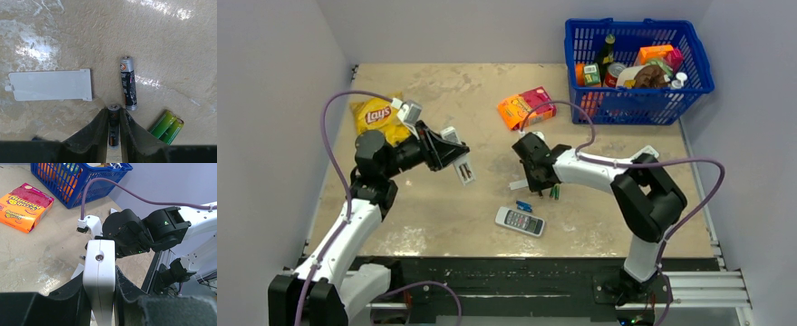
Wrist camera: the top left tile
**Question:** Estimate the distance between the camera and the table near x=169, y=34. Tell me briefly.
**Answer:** Roughly 12.7 centimeters.

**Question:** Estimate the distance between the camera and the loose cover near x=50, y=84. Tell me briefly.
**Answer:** Roughly 13.8 centimeters.

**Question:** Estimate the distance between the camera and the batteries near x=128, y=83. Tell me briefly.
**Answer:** Roughly 13.2 centimeters.

